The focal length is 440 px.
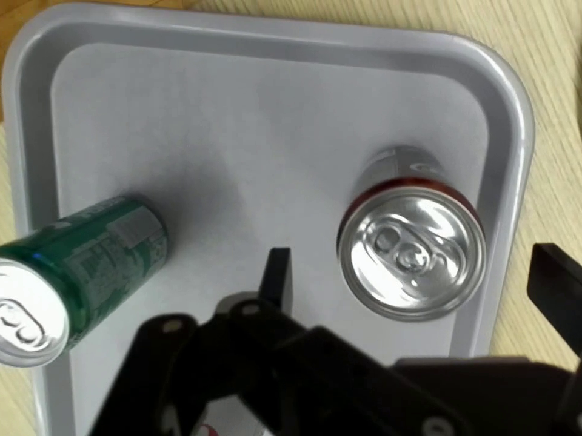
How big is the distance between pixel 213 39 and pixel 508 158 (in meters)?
0.172

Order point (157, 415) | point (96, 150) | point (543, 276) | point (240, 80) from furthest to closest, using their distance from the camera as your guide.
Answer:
point (96, 150) → point (240, 80) → point (543, 276) → point (157, 415)

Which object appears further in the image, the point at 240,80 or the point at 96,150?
the point at 96,150

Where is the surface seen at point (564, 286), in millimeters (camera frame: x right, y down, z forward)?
(83, 21, 129)

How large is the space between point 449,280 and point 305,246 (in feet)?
0.422

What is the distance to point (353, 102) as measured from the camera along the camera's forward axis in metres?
0.243

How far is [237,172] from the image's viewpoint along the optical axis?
26.8cm

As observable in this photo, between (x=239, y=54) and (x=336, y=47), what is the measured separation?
0.057m

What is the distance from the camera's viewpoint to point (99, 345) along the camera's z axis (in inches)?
12.66

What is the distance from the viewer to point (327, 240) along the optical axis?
26.8cm

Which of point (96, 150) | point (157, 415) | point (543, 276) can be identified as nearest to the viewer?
point (157, 415)

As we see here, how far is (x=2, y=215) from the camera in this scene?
31.0cm

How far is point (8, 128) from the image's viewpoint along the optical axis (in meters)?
0.272

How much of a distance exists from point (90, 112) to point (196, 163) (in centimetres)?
7.0

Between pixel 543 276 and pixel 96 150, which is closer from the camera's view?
pixel 543 276

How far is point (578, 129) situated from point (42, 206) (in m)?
0.316

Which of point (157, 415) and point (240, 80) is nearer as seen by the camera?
point (157, 415)

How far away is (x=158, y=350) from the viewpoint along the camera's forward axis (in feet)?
0.327

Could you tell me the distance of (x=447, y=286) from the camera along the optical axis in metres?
0.152

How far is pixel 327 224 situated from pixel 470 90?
10.9 centimetres

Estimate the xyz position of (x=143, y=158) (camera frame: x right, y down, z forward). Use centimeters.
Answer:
(-8.9, -3.6, 27.8)

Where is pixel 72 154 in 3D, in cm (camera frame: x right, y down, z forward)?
(-13.5, -3.9, 28.6)

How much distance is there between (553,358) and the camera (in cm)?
26.1
